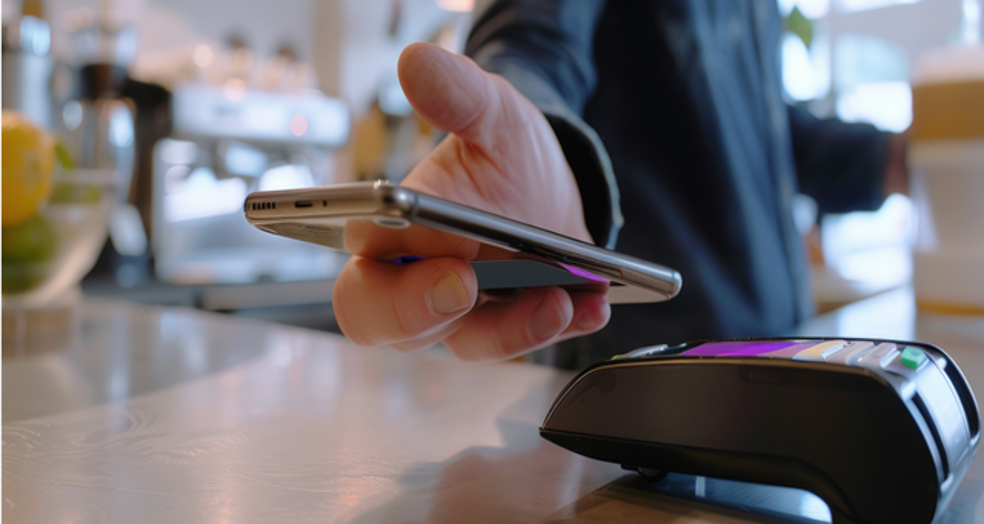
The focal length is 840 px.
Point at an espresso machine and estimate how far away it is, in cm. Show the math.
Pixel: (232, 169)
Edges: (192, 283), (282, 91)
Size in pixels = √((282 − 192)² + (283 − 91)²) = 212 px
Physical size ≈ 38.8 cm
Distance from the camera = focal length × physical size ÷ size in pixels = 840 × 38.8 ÷ 212 = 153.7 cm
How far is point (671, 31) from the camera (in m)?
0.75
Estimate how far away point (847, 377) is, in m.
0.24
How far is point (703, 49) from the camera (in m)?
0.76
